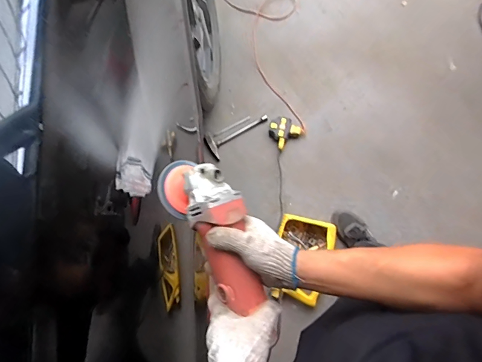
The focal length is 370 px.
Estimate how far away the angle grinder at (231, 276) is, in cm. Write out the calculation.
Edge pixels: (172, 161), (261, 305)
Real size ≈ 23.5 cm
Size in pixels = √((261 - 172)² + (305 - 161)²) = 169 px
Depth = focal length · real size / size in pixels = 370 · 23.5 / 169 = 51.4 cm
